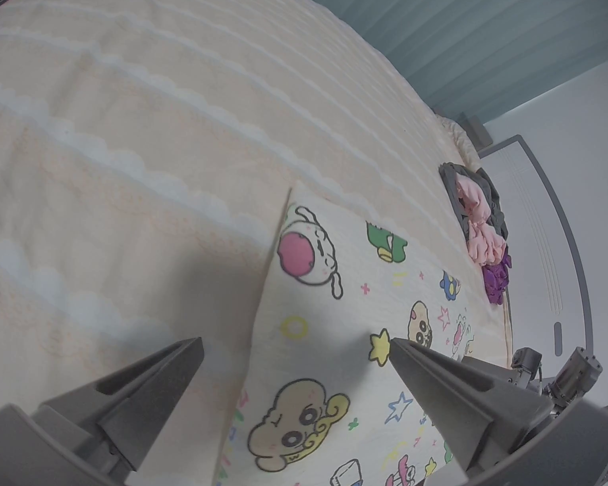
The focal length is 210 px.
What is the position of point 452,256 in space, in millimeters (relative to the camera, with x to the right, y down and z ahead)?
(284, 26, 345)

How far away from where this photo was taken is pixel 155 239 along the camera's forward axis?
9.1 centimetres

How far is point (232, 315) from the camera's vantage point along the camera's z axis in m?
0.103

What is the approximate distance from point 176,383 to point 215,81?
217 mm

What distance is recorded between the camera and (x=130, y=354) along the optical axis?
6.7 centimetres

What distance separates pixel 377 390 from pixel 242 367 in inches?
3.21

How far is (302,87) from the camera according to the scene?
0.707 feet

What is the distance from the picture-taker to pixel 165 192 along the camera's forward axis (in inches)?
3.93

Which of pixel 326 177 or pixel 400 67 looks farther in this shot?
pixel 400 67

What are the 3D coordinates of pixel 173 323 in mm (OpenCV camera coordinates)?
(-63, 39, 85)

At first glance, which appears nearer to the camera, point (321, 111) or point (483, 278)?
point (321, 111)

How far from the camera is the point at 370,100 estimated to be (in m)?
0.341

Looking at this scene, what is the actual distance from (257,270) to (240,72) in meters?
0.196

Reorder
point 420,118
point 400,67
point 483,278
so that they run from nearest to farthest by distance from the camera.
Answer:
1. point 483,278
2. point 420,118
3. point 400,67

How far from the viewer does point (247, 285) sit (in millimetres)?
114

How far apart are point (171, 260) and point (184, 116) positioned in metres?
0.104

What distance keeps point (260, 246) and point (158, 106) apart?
12.5 centimetres

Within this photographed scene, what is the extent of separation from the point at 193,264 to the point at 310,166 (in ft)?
0.419

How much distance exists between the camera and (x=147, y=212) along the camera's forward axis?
0.091 m

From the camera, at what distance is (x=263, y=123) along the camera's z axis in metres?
0.160

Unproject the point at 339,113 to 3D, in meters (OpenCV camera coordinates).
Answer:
(0.048, -0.171, 0.244)

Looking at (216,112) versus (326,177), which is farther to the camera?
(326,177)

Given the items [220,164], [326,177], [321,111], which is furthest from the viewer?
[321,111]
